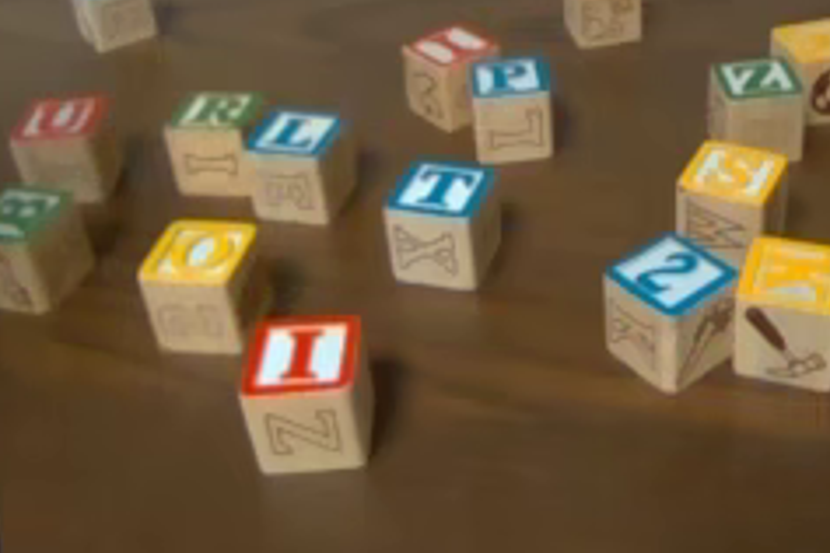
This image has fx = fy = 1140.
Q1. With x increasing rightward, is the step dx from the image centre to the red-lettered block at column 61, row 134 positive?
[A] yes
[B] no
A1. [B]

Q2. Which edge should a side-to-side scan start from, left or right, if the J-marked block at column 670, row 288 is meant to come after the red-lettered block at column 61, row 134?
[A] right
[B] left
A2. [B]

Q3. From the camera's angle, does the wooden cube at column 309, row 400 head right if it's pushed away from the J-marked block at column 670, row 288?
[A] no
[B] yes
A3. [A]

